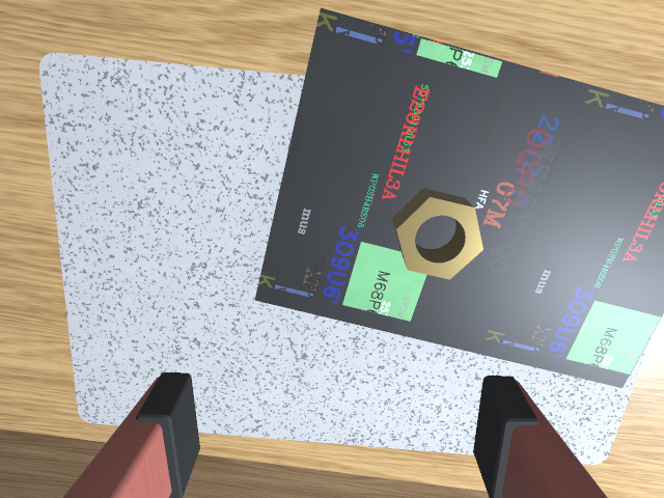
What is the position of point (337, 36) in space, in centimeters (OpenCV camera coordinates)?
(0.3, -9.9, 22.1)

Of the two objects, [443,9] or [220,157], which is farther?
[220,157]

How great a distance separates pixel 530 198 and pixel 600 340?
0.321 ft

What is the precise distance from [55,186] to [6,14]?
8.7 centimetres

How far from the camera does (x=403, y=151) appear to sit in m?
0.239

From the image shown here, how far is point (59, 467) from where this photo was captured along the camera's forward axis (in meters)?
1.482

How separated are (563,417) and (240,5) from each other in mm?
313

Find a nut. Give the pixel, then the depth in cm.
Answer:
[449,252], 24.4 cm

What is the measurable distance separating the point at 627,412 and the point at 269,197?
0.268 m

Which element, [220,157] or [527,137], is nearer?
[527,137]

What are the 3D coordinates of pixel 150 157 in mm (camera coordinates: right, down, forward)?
(-98, -50, 259)

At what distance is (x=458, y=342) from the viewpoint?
0.275 metres

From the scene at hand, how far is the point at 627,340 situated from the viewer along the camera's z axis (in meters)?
0.272

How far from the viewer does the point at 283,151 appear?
0.256m

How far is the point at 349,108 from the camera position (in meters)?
0.232

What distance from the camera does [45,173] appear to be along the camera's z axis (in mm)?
263

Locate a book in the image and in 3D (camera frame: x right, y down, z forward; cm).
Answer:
(492, 149), at (8.0, -5.0, 23.8)

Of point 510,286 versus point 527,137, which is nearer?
point 527,137

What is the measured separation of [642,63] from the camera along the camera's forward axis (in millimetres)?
239
